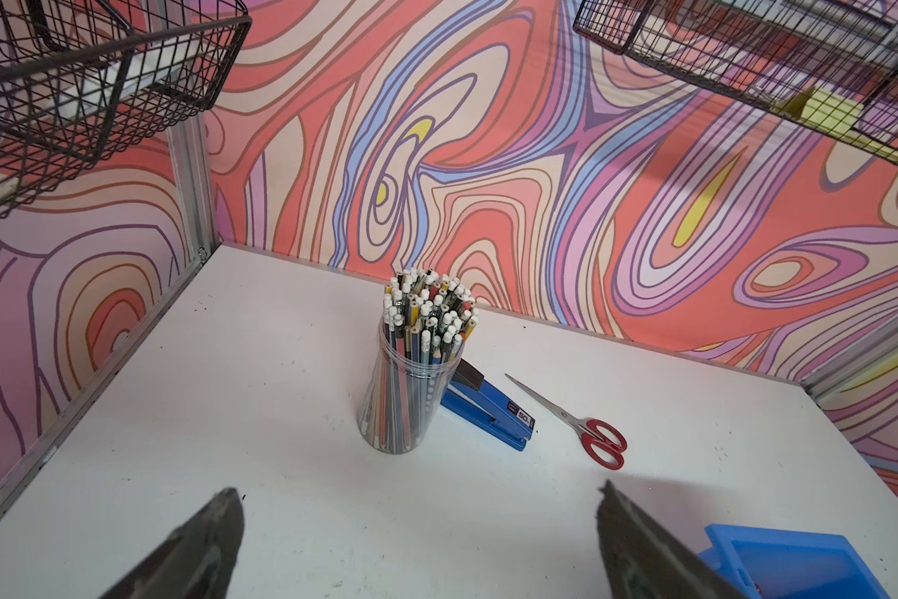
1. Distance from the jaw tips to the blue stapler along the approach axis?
28.2cm
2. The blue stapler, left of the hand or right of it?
right
